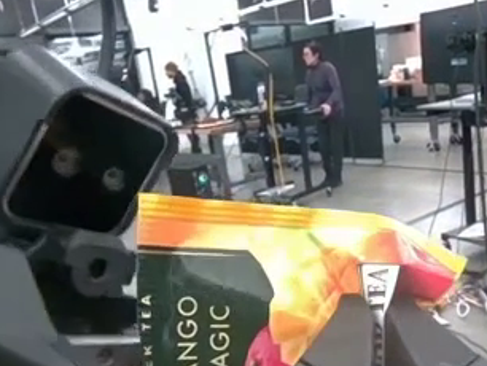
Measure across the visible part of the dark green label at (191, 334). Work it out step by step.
Actual size ≈ 2.4 cm
Edge pixels: (140, 334), (255, 334)
Size in pixels = 255 − 140 = 115 px
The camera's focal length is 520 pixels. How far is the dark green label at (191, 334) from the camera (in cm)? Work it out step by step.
Distance from the camera = focal length × actual size ÷ size in pixels = 520 × 2.4 ÷ 115 = 10.9 cm
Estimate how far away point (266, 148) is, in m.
5.20
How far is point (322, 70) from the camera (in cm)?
507.5
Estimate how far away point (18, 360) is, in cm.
9.9
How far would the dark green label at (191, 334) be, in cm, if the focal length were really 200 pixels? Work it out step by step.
Distance from the camera = focal length × actual size ÷ size in pixels = 200 × 2.4 ÷ 115 = 4.2 cm
